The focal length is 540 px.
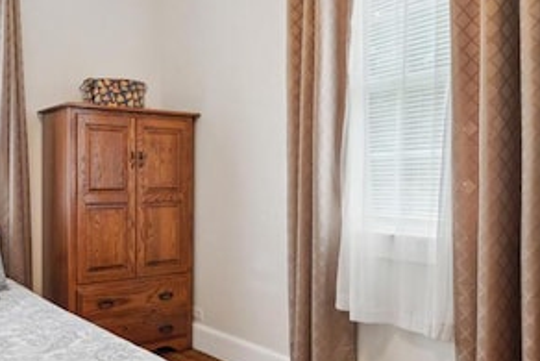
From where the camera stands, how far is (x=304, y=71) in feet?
8.95

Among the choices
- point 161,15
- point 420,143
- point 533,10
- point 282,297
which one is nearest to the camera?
point 533,10

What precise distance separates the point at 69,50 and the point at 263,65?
131 centimetres

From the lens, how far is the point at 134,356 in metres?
1.67

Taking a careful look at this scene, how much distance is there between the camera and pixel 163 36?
3.88 meters

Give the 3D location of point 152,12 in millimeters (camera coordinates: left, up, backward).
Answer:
(874, 1223, -3897)

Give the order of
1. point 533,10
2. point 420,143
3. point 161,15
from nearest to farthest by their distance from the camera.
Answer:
point 533,10, point 420,143, point 161,15

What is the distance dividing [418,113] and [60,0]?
235 cm

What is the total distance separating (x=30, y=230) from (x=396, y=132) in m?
2.11

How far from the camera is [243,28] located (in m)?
3.30

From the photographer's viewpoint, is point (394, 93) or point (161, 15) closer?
point (394, 93)

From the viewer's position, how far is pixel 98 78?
338 centimetres

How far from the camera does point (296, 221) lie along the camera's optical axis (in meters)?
2.78

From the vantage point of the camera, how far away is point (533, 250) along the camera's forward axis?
1.95 meters

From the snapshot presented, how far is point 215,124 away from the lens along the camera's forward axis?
11.5 ft

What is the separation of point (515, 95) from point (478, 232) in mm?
486

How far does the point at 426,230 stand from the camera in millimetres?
2417

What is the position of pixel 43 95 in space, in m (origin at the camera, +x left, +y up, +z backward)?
(1.46, 0.55, -3.28)

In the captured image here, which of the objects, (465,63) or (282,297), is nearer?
(465,63)

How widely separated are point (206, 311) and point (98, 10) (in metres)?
2.17

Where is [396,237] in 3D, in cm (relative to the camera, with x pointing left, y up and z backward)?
(-51, -25, -248)

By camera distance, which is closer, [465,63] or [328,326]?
[465,63]

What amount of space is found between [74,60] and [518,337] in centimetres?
287
